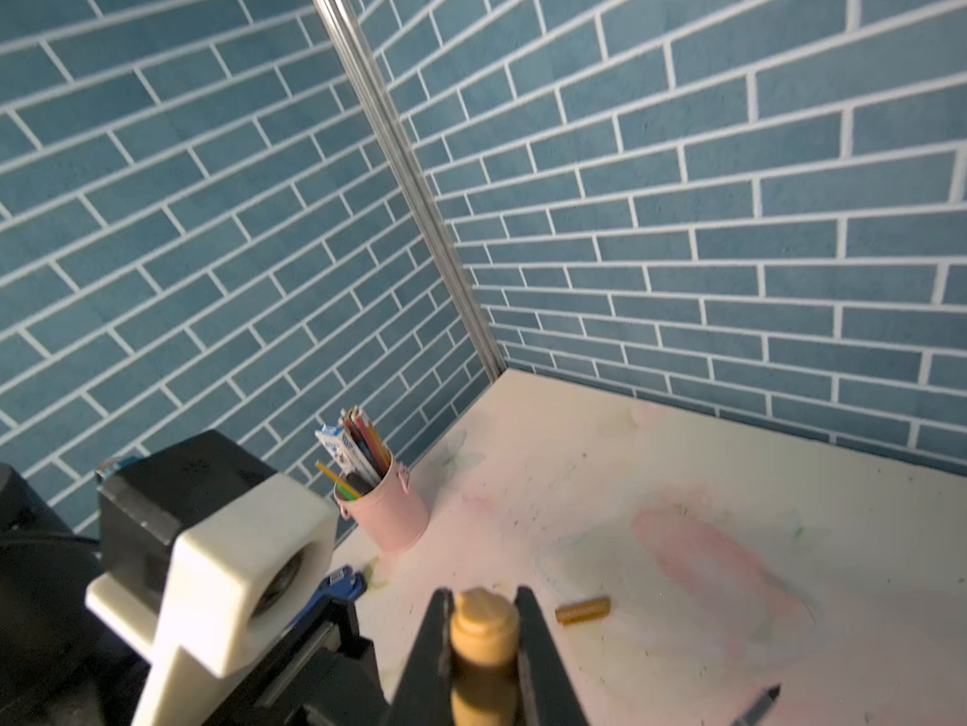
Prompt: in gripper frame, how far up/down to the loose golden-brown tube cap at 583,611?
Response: Down by 320 mm.

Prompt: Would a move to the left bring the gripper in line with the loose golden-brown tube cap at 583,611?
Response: No.

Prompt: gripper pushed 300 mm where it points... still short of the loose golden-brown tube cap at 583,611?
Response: No.

